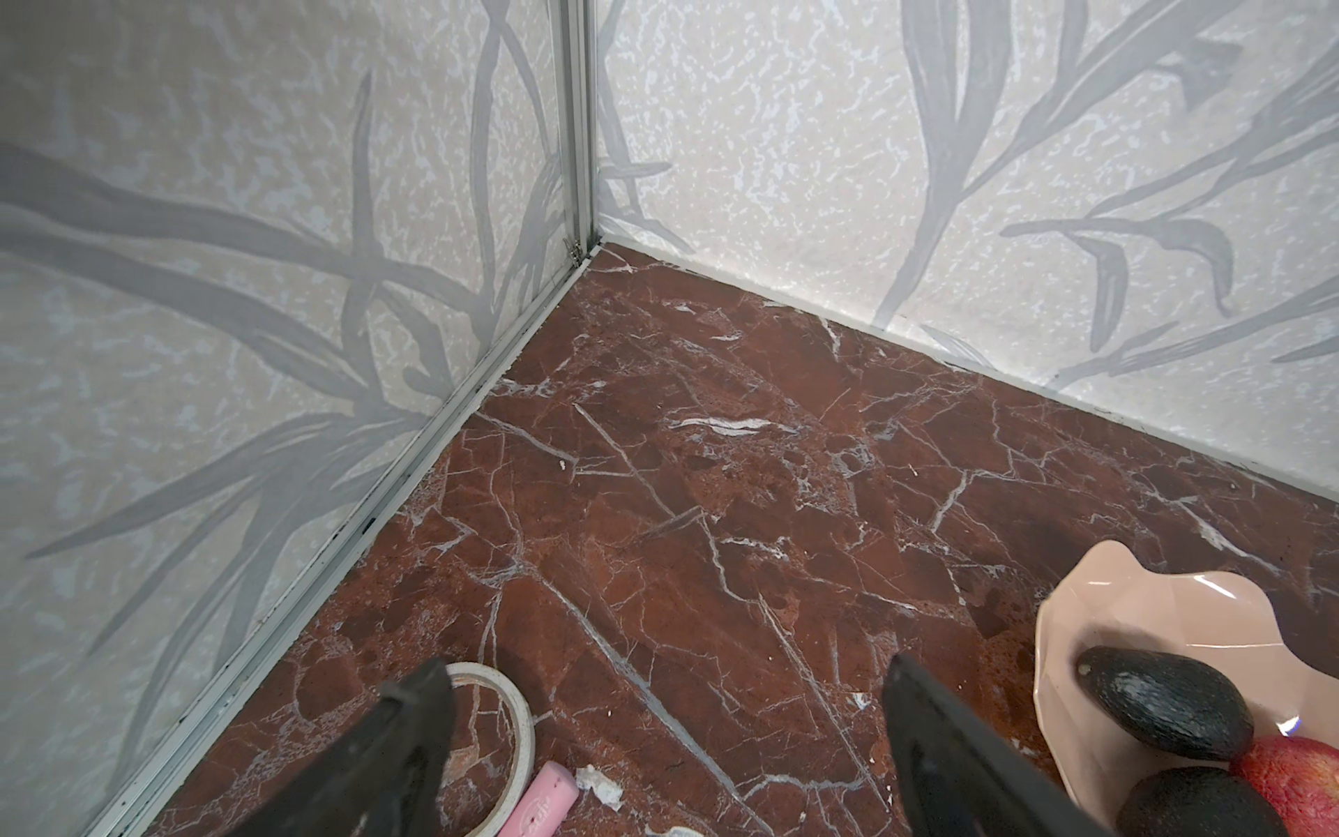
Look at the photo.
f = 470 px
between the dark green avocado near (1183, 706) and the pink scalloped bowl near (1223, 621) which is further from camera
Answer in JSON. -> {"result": "pink scalloped bowl"}
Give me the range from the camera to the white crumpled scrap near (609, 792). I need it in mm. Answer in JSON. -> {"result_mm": 286}
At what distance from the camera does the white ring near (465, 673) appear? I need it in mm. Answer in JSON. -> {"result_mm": 292}
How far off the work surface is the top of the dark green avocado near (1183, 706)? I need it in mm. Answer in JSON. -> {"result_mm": 60}
